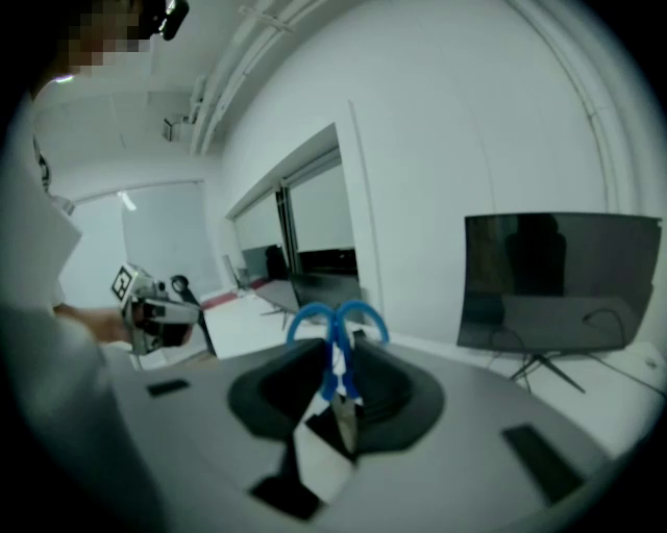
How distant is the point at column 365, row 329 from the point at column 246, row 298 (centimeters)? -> 126.4 centimeters
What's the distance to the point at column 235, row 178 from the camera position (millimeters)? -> 1501 millimeters
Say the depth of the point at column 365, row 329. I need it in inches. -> 27.0 inches
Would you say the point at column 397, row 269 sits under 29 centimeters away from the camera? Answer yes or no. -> no
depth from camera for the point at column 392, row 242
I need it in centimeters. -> 62.7 centimeters
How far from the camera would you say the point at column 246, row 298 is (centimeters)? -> 141.5 centimeters
